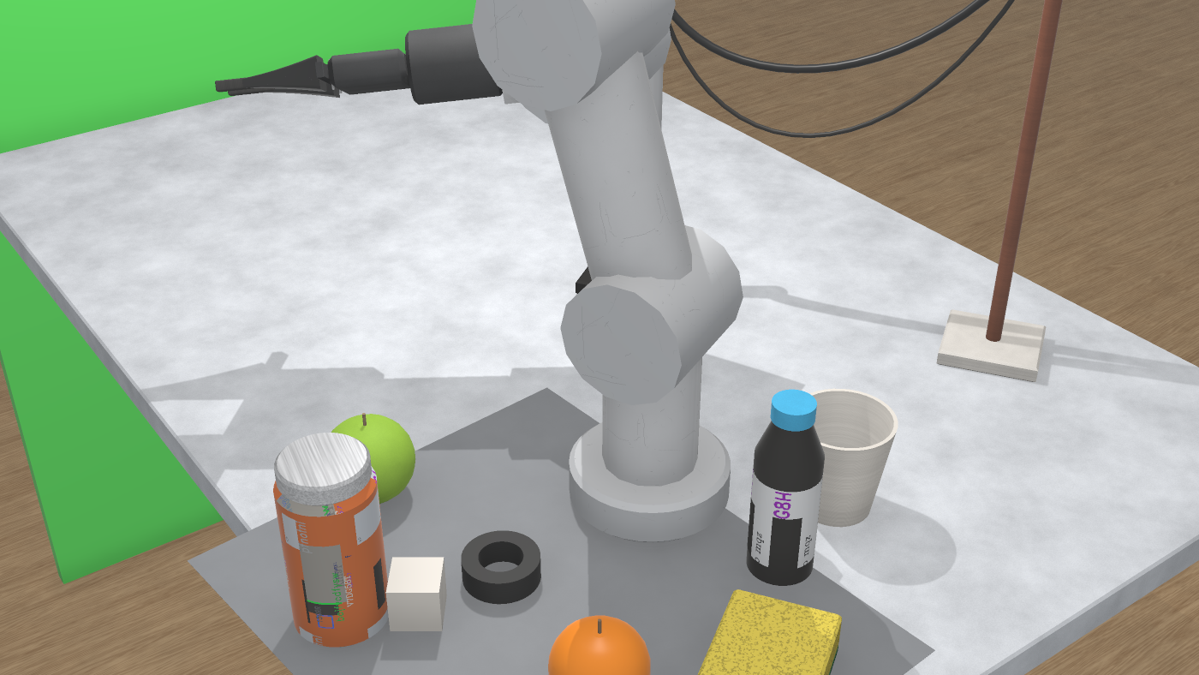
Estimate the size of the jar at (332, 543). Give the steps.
Actual size ~ 14.4 cm
Endpoints: (318, 434), (345, 645)
Apparent size = sqrt((345 - 318)**2 + (645 - 434)**2) = 213 px
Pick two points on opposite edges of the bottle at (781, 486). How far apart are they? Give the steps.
Actual size ~ 4.6 cm
Endpoints: (752, 484), (820, 490)
Apparent size = sqrt((820 - 752)**2 + (490 - 484)**2) = 68 px
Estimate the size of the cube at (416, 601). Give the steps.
Actual size ~ 4.9 cm
Endpoints: (416, 557), (416, 630)
Apparent size = 630 - 557 = 73 px
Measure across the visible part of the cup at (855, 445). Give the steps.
Actual size ~ 9.7 cm
Endpoints: (852, 390), (861, 520)
Apparent size = sqrt((861 - 852)**2 + (520 - 390)**2) = 130 px
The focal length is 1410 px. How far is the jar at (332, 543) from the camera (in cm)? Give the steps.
Depth = focal length * actual size / apparent size = 1410 * 14.4 / 213 = 95.3 cm
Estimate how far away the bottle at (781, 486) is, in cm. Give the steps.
Depth = focal length * actual size / apparent size = 1410 * 4.6 / 68 = 95.4 cm
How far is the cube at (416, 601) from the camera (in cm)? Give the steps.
Depth = focal length * actual size / apparent size = 1410 * 4.9 / 73 = 94.6 cm
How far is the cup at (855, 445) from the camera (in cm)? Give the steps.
Depth = focal length * actual size / apparent size = 1410 * 9.7 / 130 = 105.2 cm
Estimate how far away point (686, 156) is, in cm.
159.1
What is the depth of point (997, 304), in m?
1.219
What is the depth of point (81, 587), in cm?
189.8
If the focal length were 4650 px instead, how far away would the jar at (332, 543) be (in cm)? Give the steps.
Depth = focal length * actual size / apparent size = 4650 * 14.4 / 213 = 314.4 cm
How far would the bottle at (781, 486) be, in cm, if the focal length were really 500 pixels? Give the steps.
Depth = focal length * actual size / apparent size = 500 * 4.6 / 68 = 33.8 cm
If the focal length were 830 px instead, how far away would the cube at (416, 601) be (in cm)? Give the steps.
Depth = focal length * actual size / apparent size = 830 * 4.9 / 73 = 55.7 cm
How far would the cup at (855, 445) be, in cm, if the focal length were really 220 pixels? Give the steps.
Depth = focal length * actual size / apparent size = 220 * 9.7 / 130 = 16.4 cm
